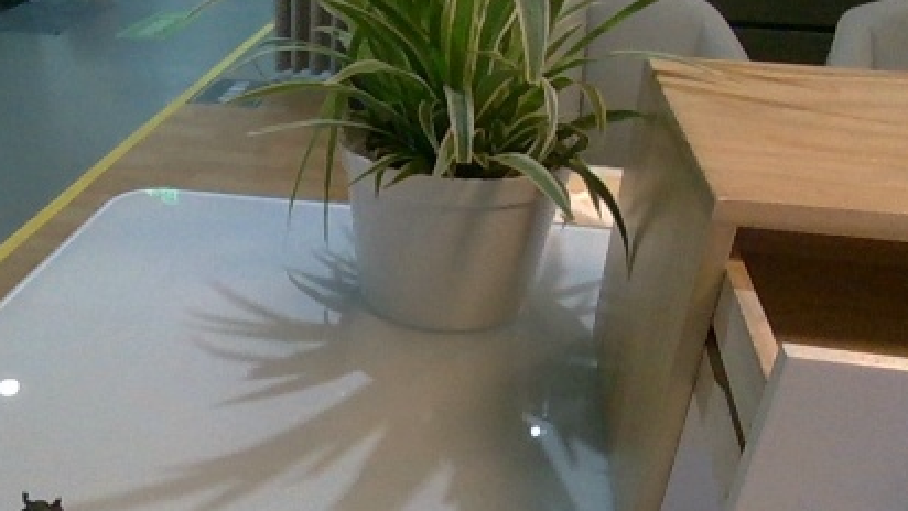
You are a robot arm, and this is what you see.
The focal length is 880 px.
Query: If a printed copy of the photo were rotated by 180 degrees twice, where would the drawer @ <867, 364> be, right or left?
A. right
B. left
Result: A. right
Query: If air were blown at the drawer @ <867, 364> from the photo's middle outward, which way would the drawer @ <867, 364> be pushed, right or left?
A. right
B. left
Result: A. right
